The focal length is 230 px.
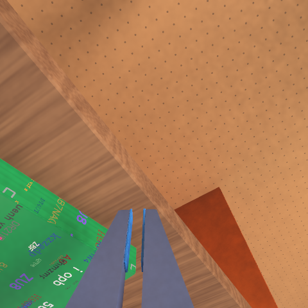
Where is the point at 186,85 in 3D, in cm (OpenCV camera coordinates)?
(11.9, -24.5, 83.3)

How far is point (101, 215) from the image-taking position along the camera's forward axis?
0.215 meters

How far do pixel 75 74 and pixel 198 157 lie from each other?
0.566 m

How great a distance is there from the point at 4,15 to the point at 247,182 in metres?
1.071

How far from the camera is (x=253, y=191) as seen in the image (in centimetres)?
108.1

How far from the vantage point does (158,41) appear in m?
0.761

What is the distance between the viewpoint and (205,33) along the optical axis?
0.756m

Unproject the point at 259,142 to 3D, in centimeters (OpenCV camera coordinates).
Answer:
(43.8, -4.9, 95.8)

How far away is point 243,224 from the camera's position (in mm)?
1185

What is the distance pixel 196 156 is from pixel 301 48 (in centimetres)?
52.9

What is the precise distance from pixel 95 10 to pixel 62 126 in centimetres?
69.2

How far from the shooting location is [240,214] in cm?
115.0

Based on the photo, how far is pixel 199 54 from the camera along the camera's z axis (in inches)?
30.90

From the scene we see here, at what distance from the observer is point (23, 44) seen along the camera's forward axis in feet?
0.481

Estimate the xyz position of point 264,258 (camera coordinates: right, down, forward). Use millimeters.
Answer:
(631, 598, 1322)

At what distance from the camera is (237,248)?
2.579 feet
